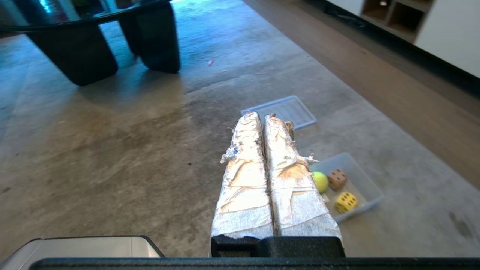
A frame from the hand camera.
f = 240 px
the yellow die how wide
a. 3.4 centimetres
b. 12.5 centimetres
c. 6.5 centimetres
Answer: c
